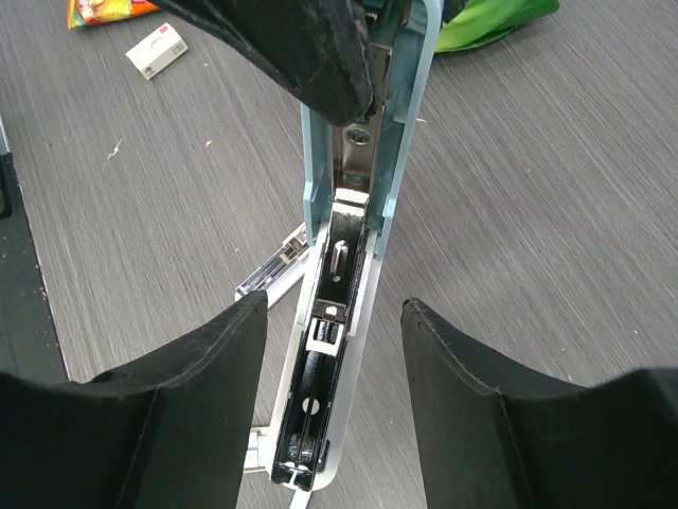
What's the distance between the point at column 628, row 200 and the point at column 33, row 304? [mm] approximately 529 millimeters
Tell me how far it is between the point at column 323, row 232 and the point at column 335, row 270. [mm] approximately 13 millimeters
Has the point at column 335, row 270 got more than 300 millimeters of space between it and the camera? no
